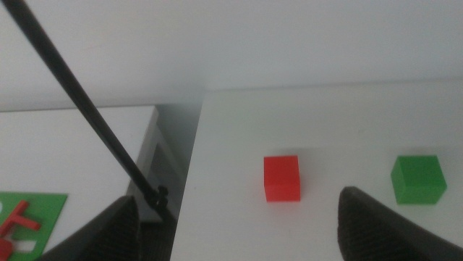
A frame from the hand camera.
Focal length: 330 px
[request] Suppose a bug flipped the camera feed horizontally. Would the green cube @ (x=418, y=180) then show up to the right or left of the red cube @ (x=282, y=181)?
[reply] left
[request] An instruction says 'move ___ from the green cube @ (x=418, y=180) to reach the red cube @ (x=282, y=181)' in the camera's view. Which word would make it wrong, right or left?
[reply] right
